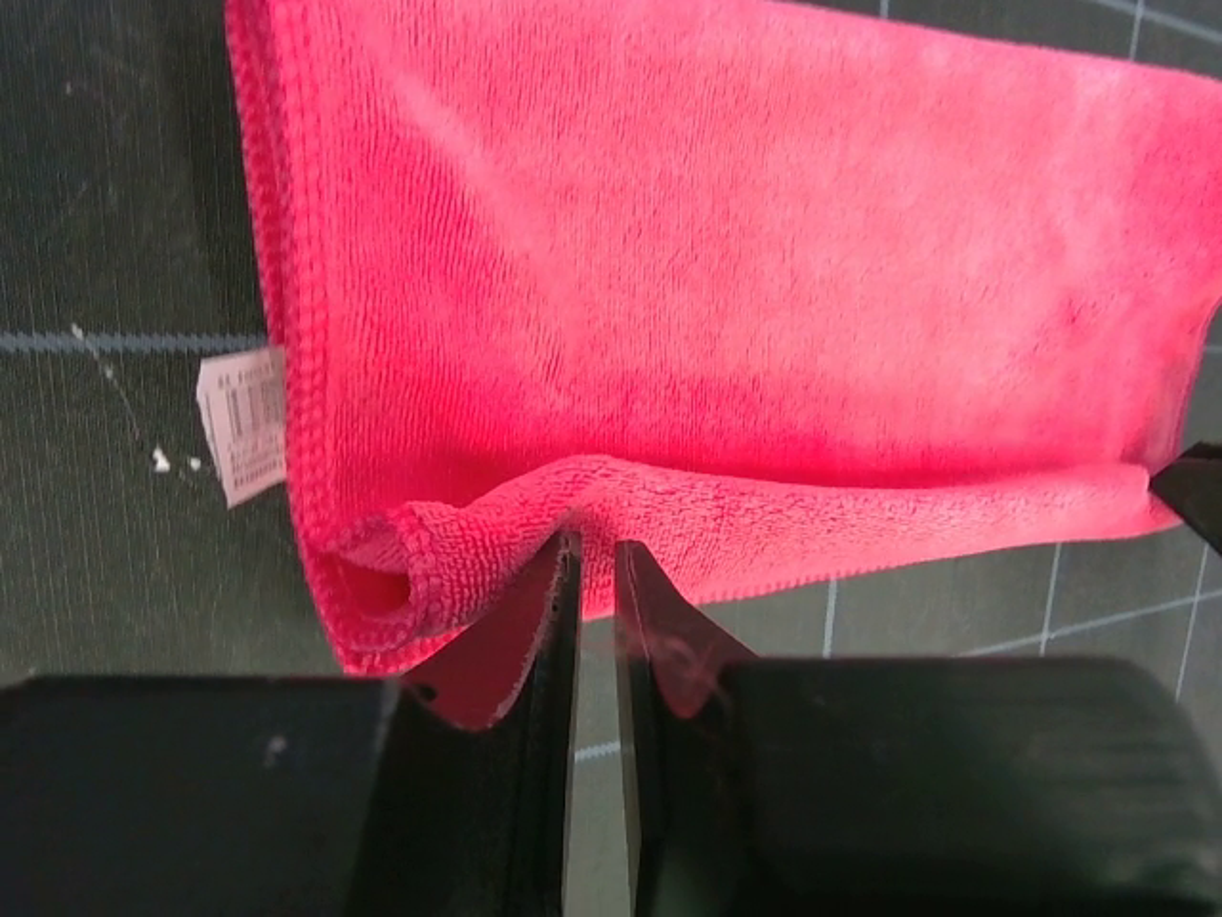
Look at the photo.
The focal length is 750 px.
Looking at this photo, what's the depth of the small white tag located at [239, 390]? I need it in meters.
0.126 m

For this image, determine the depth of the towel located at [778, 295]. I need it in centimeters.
18.2 cm

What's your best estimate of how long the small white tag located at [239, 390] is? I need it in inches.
1.0 in

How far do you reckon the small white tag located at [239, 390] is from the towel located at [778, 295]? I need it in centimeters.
12.1 cm

